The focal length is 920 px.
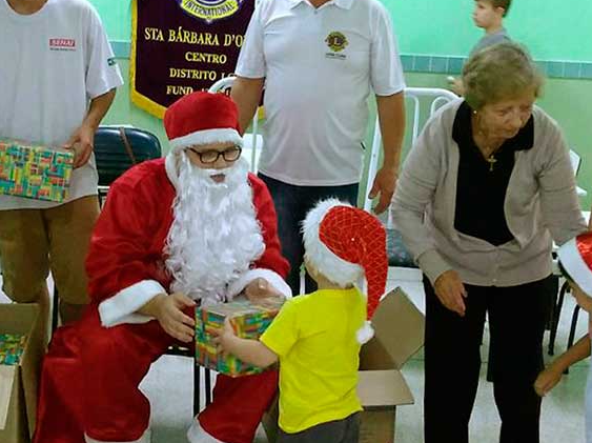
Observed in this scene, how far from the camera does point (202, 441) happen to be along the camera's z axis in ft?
9.00

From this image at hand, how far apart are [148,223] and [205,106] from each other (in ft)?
1.31

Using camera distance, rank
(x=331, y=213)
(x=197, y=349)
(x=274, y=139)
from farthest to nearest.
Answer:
(x=274, y=139)
(x=197, y=349)
(x=331, y=213)

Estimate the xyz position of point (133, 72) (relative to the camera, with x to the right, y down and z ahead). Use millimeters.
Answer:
(-921, -847, 5363)

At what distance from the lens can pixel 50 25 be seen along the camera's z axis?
312 centimetres

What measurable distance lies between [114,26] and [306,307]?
370cm

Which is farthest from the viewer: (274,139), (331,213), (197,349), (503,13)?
(503,13)

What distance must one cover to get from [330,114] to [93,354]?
1.12 m

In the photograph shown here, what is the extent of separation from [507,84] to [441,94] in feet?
7.52

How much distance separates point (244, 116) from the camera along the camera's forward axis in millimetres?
3338

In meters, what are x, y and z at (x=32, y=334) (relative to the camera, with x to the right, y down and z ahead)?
(-0.82, 0.35, 2.94)

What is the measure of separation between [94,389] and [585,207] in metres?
3.50

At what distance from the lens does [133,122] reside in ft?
17.9

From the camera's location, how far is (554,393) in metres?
3.62

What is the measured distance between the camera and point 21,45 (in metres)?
3.11

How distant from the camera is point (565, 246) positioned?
6.56 ft

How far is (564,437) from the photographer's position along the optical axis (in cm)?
324

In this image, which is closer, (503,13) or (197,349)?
(197,349)

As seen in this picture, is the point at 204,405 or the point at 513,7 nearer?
the point at 204,405

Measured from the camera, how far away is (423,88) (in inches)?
188

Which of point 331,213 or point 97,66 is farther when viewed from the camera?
point 97,66

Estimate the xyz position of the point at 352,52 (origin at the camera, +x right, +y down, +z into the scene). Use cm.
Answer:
(19, -57, 314)

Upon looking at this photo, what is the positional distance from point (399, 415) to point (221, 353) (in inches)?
45.9
